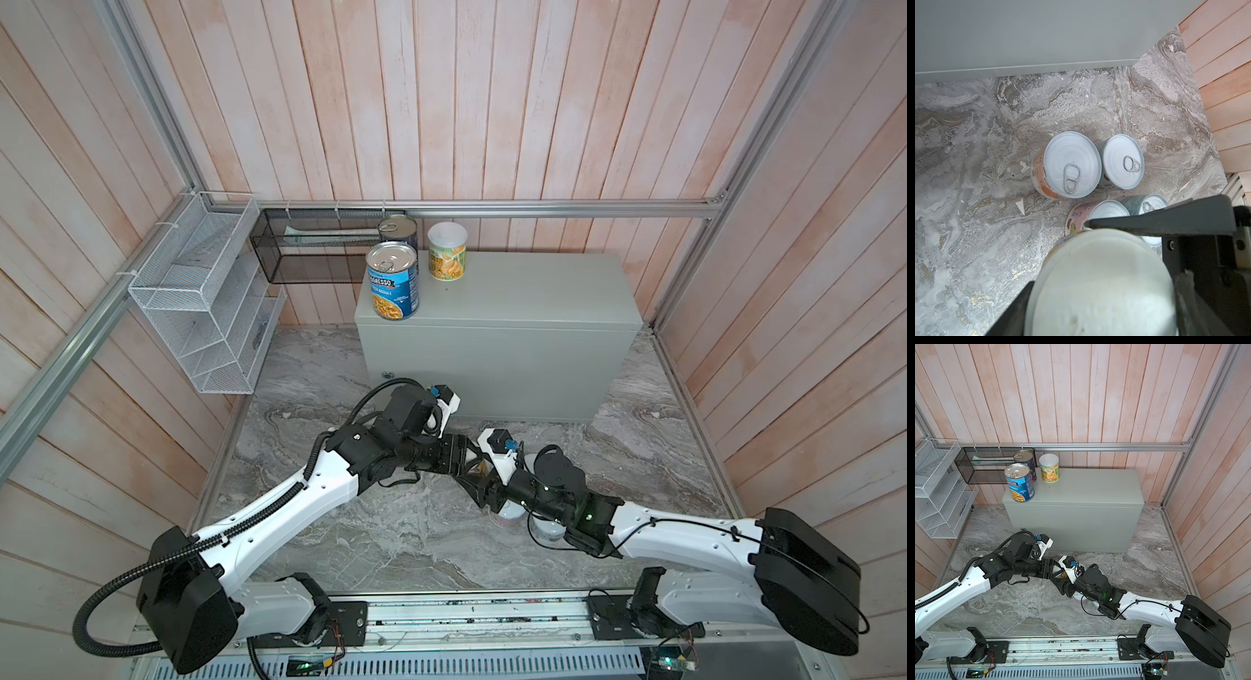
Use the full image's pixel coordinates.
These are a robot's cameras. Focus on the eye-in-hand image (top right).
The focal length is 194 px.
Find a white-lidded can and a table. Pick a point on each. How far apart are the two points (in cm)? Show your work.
White-lidded can: pixel (1103, 288), depth ~ 7.9 cm
Table: pixel (923, 210), depth ~ 19.8 cm
Gap in the image plane ~ 18.5 cm
Depth gap = 19.8 - 7.9 = 11.9 cm
Distance = sqrt(gap in the image plane**2 + depth gap**2) = sqrt(18.5**2 + 11.9**2) = 22.0 cm
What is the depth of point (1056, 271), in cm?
7.6
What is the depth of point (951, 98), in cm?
22.1
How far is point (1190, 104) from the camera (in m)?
0.514
